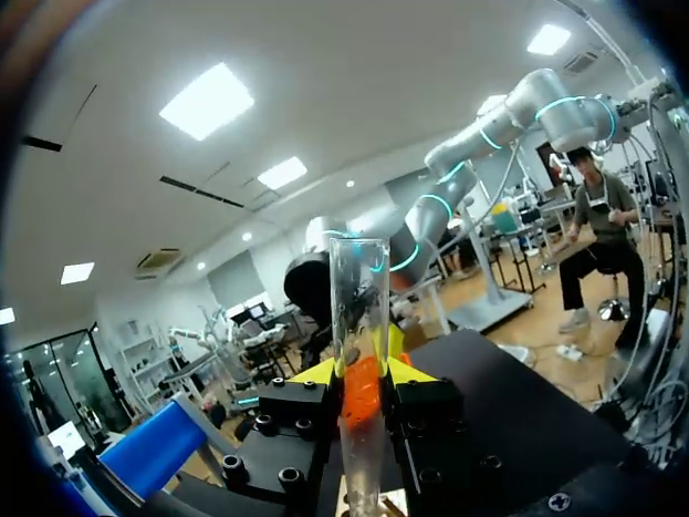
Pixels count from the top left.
Less than 2 meters from the camera: is that where the surface at (538, 194) is? Yes or no?
Answer:
no
the depth at the surface at (501, 289)? No need to be exact. Tell me briefly.
Answer:
In this image, the depth of the surface at (501, 289) is roughly 2.3 meters.
How far are the surface at (538, 194) and the surface at (501, 289) from each other? No need to be exact. Tell me briefly.
Answer:
The 3D distance between the surface at (538, 194) and the surface at (501, 289) comes to 2.9 meters.
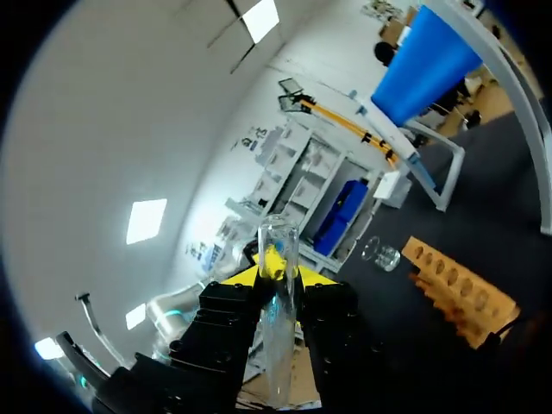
Less than 3 meters from the camera: is that where the surface at (349, 232) is? Yes or no?
Answer:
yes
the depth at the surface at (228, 107)? No need to be exact. Tell me briefly.
Answer:
In this image, the depth of the surface at (228, 107) is roughly 2.3 meters.
How far are the surface at (247, 225) and the surface at (228, 107) from each other? No need to be exact. Tell me briefly.
Answer:
The 3D distance between the surface at (247, 225) and the surface at (228, 107) comes to 1.7 meters.
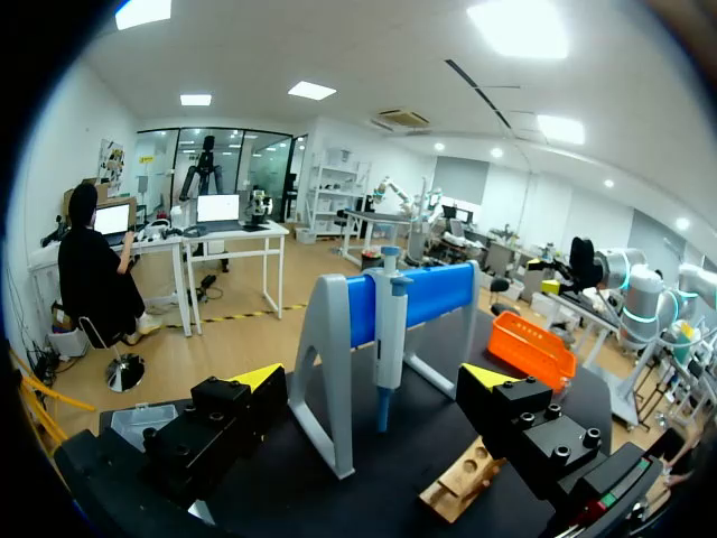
Less than 3 meters from the camera: is that where the surface at (308, 178) is? Yes or no?
Answer:
no
the depth at the surface at (232, 328)? No need to be exact. Tell me briefly.
Answer:
In this image, the depth of the surface at (232, 328) is roughly 1.6 meters.
How far are the surface at (210, 297) and the surface at (410, 249) from each other? No need to be exact. Tell me briefly.
Answer:
The 3D distance between the surface at (210, 297) and the surface at (410, 249) comes to 2.5 meters.
